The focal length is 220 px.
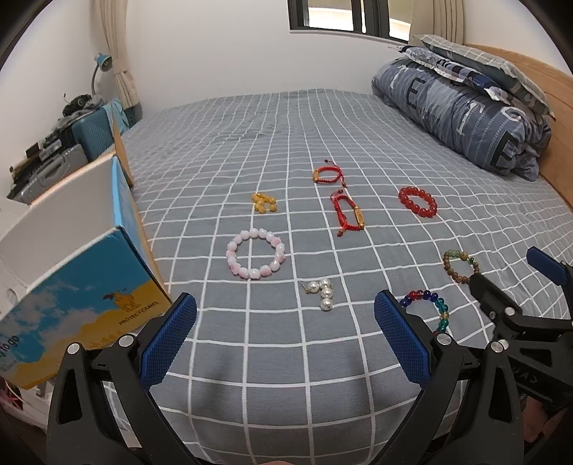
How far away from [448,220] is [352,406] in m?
0.312

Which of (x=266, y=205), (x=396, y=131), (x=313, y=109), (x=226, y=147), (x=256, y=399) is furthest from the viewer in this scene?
(x=313, y=109)

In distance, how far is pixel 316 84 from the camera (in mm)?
1013

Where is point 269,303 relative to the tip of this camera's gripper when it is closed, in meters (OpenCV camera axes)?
(-0.015, 0.033, 0.078)

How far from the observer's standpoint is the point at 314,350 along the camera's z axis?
0.551 ft

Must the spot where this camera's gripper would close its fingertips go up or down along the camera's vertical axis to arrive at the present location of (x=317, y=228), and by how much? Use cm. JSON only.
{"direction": "up", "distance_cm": 4.3}

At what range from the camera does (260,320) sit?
0.194 meters

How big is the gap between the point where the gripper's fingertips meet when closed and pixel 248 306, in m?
0.092

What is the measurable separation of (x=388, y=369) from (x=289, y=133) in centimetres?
67.9

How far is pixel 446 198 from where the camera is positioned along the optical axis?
336mm

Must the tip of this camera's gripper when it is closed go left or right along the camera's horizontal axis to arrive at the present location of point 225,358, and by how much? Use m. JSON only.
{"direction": "left", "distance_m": 0.051}

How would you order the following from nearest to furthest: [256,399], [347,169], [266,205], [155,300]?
[256,399]
[155,300]
[266,205]
[347,169]

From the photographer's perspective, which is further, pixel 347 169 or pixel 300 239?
pixel 347 169

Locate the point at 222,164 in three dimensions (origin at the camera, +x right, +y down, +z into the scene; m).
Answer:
(-0.147, -0.166, 0.482)

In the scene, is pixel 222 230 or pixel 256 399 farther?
pixel 222 230

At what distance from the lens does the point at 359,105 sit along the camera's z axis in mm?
887

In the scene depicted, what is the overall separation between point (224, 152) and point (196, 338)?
498 millimetres

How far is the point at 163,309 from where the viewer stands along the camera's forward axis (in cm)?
20.2

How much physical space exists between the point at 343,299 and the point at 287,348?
0.242ft

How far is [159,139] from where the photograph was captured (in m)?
0.744

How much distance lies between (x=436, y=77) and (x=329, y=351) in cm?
100.7

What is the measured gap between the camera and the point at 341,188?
361 mm

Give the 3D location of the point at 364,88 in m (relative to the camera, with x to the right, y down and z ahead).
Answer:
(0.461, -0.852, 1.009)

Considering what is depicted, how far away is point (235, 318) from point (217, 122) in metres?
0.879

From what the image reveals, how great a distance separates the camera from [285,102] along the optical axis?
0.931 metres

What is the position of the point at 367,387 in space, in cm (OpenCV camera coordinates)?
(6.6, 12.3, 13.7)

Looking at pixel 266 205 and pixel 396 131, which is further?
pixel 396 131
